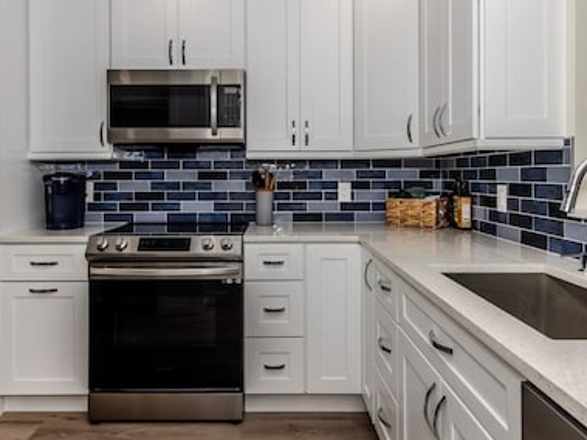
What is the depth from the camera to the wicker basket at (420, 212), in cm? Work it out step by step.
Opposite edges: (385, 211), (446, 211)
Physical span parallel to the image plane ≈ 33.8 cm
Span in pixels = 446 - 385 = 61 px
Focal length ≈ 510 px
Distance = focal length · physical span / span in pixels = 510 · 33.8 / 61 = 282.6 cm
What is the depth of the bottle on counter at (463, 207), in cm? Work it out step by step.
Opposite edges: (462, 179), (461, 230)
Physical span parallel to the image plane ≈ 27.0 cm
Span in pixels = √((462 - 461)² + (230 - 179)²) = 51 px
Distance = focal length · physical span / span in pixels = 510 · 27.0 / 51 = 270.0 cm
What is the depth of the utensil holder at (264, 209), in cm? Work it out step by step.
Opposite edges: (264, 189), (264, 226)
Physical span parallel to the image plane ≈ 21.2 cm
Span in pixels = 226 - 189 = 37 px
Distance = focal length · physical span / span in pixels = 510 · 21.2 / 37 = 292.2 cm
